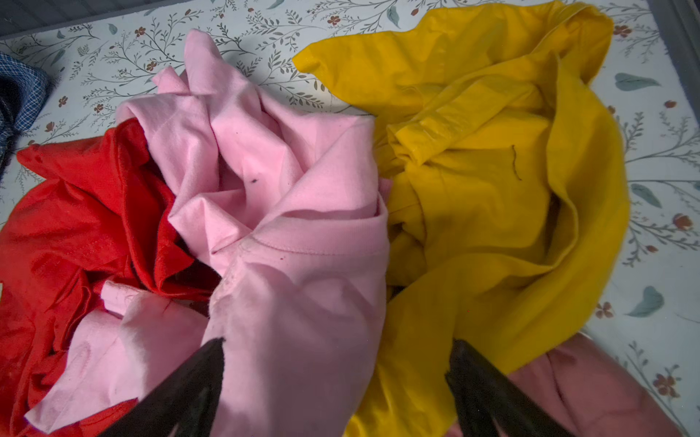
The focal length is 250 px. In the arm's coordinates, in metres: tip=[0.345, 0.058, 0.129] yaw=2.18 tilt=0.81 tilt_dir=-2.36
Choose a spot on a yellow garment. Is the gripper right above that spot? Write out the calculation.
Yellow garment: at (499, 144)
Where the gripper would land: (340, 347)
Gap right in the picture ≈ 0.101 m
Gap up in the picture ≈ 0.110 m
Picture right, in the arm's axes = (cos(yaw), sin(yaw)) = (cos(2.18), sin(2.18)) = (-0.572, 0.820)
Picture up, in the arm's axes = (-sin(yaw), cos(yaw)) = (-0.820, -0.572)
Move = gap right * picture right + gap up * picture up = 0.101 * (-0.572, 0.820) + 0.110 * (-0.820, -0.572) = (-0.148, 0.020) m
New position = tip + move = (0.345, 0.058) + (-0.148, 0.020) = (0.197, 0.078) m
Distance to move = sqrt((-0.148)^2 + 0.020^2) = 0.149 m
Lined up (within 0.02 m)? 0.149 >= 0.02, so no
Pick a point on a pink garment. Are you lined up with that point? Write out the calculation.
Pink garment: at (105, 378)
Where the gripper would land: (340, 347)
Gap right in the picture ≈ -0.206 m
Gap up in the picture ≈ -0.037 m
Picture right, in the arm's axes = (cos(yaw), sin(yaw)) = (cos(2.18), sin(2.18)) = (-0.572, 0.820)
Picture up, in the arm's axes = (-sin(yaw), cos(yaw)) = (-0.820, -0.572)
Move = gap right * picture right + gap up * picture up = -0.206 * (-0.572, 0.820) + (-0.037) * (-0.820, -0.572) = (0.148, -0.148) m
New position = tip + move = (0.345, 0.058) + (0.148, -0.148) = (0.493, -0.090) m
Distance to move = sqrt(0.148^2 + (-0.148)^2) = 0.209 m
Lined up (within 0.02 m)? 0.209 >= 0.02, so no
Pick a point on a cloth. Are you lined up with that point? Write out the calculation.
Cloth: at (86, 231)
Where the gripper would land: (340, 347)
Gap right in the picture ≈ -0.228 m
Gap up in the picture ≈ 0.072 m
Picture right, in the arm's axes = (cos(yaw), sin(yaw)) = (cos(2.18), sin(2.18)) = (-0.572, 0.820)
Picture up, in the arm's axes = (-sin(yaw), cos(yaw)) = (-0.820, -0.572)
Move = gap right * picture right + gap up * picture up = -0.228 * (-0.572, 0.820) + 0.072 * (-0.820, -0.572) = (0.071, -0.228) m
New position = tip + move = (0.345, 0.058) + (0.071, -0.228) = (0.416, -0.170) m
Distance to move = sqrt(0.071^2 + (-0.228)^2) = 0.239 m
Lined up (within 0.02 m)? 0.239 >= 0.02, so no
